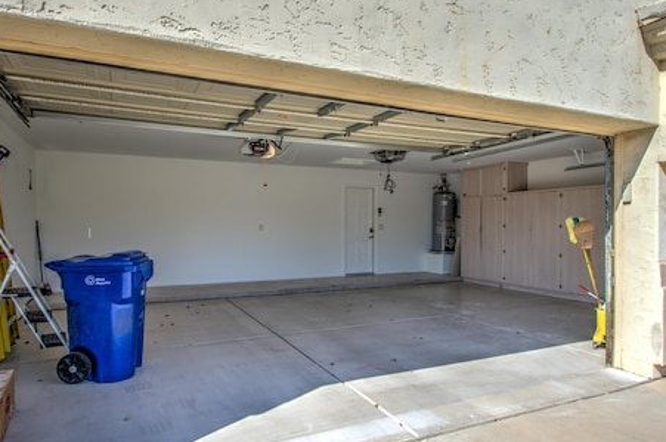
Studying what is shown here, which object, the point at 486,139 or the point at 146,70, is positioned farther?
the point at 486,139

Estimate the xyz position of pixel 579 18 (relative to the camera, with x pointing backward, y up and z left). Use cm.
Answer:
(-346, 154, -187)

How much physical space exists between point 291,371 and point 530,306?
4868 mm

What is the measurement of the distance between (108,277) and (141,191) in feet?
17.1

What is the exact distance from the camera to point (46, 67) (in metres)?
3.29

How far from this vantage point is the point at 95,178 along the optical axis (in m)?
7.98

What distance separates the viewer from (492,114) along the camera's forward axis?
3408 millimetres

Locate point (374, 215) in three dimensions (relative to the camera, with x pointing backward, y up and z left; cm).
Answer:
(-1077, 14, -98)

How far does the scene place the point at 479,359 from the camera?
14.7 feet

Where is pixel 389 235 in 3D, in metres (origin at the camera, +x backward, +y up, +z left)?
(-10.94, -0.37, -1.36)

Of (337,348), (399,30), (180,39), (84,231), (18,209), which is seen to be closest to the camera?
(180,39)

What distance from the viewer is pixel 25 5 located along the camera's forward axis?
1.80 metres

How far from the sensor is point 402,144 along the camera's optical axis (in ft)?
22.5

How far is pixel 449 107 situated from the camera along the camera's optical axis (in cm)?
318

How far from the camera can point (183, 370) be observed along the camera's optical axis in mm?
4063

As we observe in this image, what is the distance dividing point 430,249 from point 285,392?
8.31 meters

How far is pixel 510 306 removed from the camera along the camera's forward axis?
24.1 feet

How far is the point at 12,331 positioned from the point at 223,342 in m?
2.32

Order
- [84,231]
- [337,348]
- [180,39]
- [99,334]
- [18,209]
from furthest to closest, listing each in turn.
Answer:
1. [84,231]
2. [18,209]
3. [337,348]
4. [99,334]
5. [180,39]

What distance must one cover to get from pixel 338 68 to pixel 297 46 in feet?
0.85

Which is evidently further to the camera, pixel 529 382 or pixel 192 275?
pixel 192 275

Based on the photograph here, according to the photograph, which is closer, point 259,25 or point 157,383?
point 259,25

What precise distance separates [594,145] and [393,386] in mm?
5599
